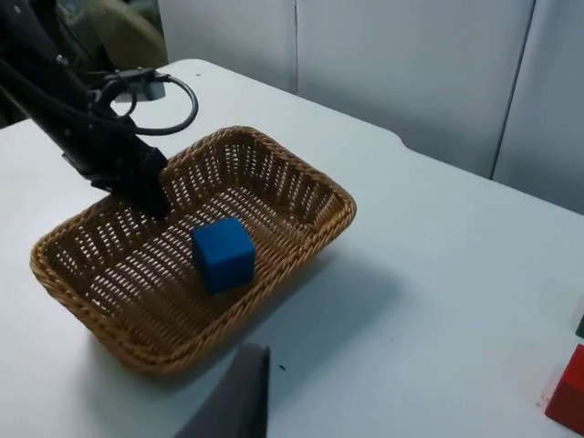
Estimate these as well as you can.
(1) How far does the camera sit from point column 234, row 197 (centimetres)? Roughly is fine. Spell it out.
Solution: Seventy centimetres.
(2) Camera distance of point column 103, row 411 (centimetres)? Roughly is fine. Spell it out.
Solution: Forty-nine centimetres.
(3) Estimate the extra distance from the camera to point column 581, row 148 compared with point column 299, row 371. (in centimetres) Roughly is fine. Spell it out.
Solution: Twenty centimetres.
(4) How far is point column 286, row 262 from me, looking through this camera (centimetres)? Roughly is fine. Spell it out.
Solution: Fifty-four centimetres.
(5) I need to know if point column 187, row 18 is closer than 200 centimetres to the camera. (yes/no)
Solution: Yes.
(6) In this picture, how far from the camera is point column 408, row 407 (centimetres)? Roughly is fine. Spell it out.
Solution: Forty-nine centimetres.
